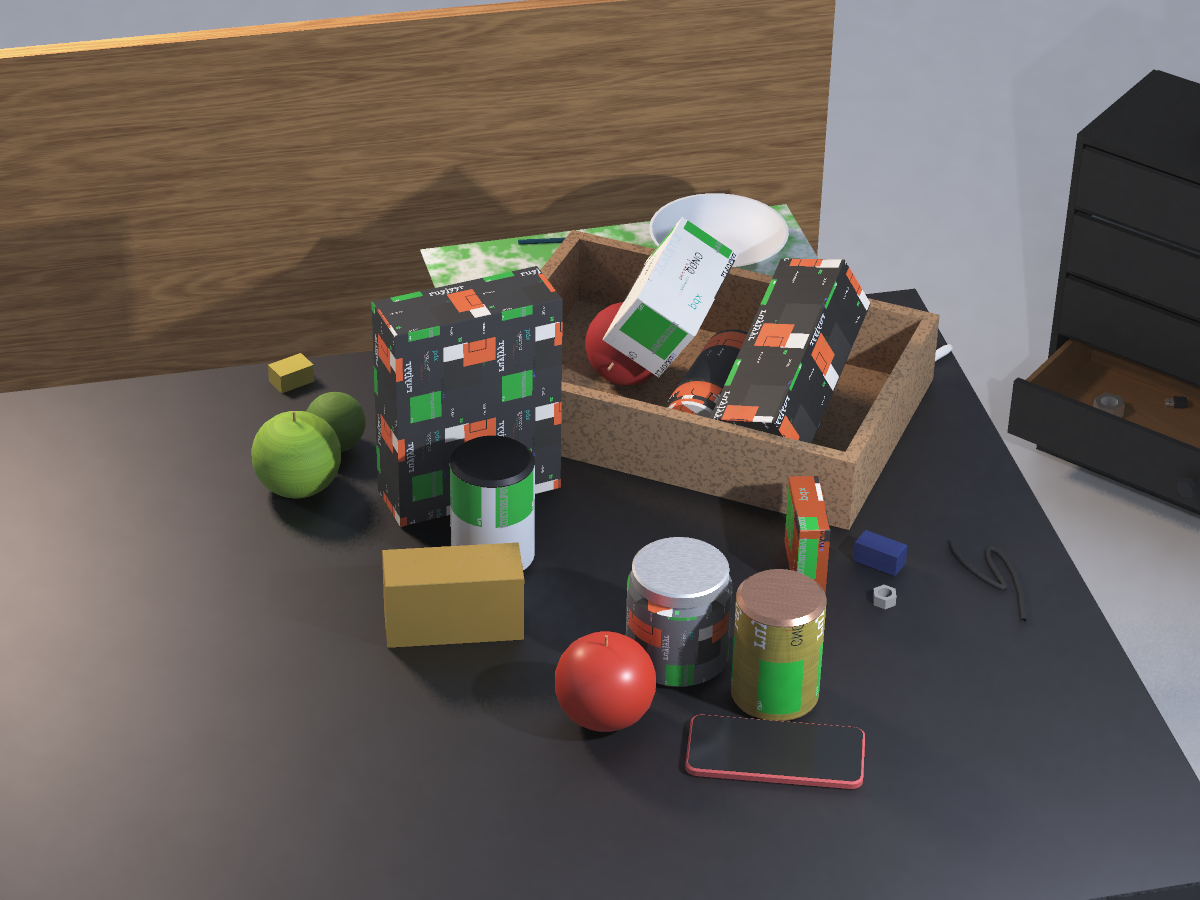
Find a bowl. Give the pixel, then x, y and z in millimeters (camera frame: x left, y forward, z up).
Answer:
(728,225), at (-134, 3044, 233)

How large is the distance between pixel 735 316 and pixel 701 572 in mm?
500

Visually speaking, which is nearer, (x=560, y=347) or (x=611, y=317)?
(x=560, y=347)

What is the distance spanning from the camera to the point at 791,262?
273.2 centimetres

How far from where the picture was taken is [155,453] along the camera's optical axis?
8.933ft

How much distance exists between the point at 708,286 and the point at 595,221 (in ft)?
1.817

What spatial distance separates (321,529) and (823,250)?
2.218 meters

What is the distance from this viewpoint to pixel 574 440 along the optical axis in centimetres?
271.1

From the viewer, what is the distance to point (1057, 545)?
2.634 metres

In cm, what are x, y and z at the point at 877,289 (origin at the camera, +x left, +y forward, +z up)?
(-44.0, 463.9, 25.4)

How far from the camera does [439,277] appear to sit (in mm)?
2971

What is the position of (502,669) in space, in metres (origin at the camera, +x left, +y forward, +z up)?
(0.083, 2.483, -0.186)

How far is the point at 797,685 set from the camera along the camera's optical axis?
7.908ft

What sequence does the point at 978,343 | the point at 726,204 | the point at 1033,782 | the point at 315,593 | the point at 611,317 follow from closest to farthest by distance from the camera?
the point at 1033,782
the point at 315,593
the point at 611,317
the point at 726,204
the point at 978,343

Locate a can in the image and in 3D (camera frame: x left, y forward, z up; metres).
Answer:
(493, 494), at (0.092, 2.519, -0.038)

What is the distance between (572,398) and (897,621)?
37.2 cm

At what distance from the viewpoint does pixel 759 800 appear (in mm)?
2358

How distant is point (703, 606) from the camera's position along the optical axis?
95.32 inches

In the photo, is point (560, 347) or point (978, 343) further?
point (978, 343)
